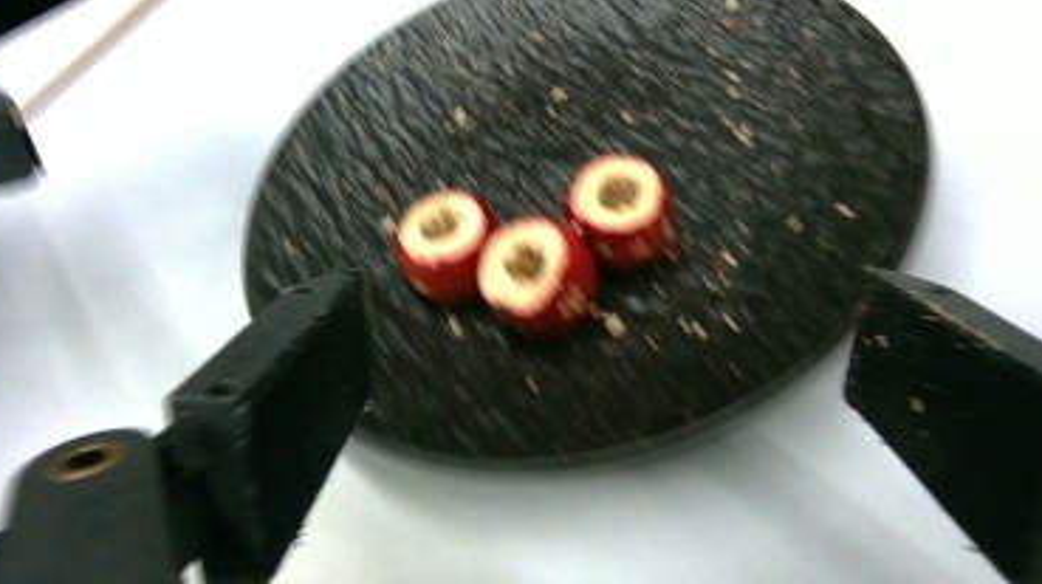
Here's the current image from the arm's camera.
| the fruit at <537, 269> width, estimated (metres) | 0.03 |
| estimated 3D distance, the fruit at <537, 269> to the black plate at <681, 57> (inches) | 4 |
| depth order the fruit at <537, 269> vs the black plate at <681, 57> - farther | black plate |
